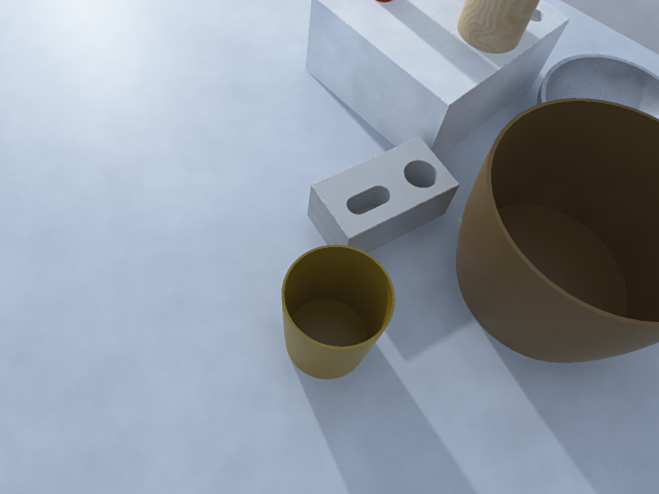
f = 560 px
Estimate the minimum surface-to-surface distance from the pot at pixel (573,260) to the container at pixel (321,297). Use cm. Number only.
6.1
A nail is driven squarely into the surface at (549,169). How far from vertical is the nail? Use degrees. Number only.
81
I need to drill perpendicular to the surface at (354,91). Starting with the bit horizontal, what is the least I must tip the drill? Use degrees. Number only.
0
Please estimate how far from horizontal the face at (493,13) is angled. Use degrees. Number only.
90
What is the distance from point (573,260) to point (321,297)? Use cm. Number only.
20.2
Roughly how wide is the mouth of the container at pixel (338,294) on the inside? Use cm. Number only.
6.4
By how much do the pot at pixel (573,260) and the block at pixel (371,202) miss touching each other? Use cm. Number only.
1.3
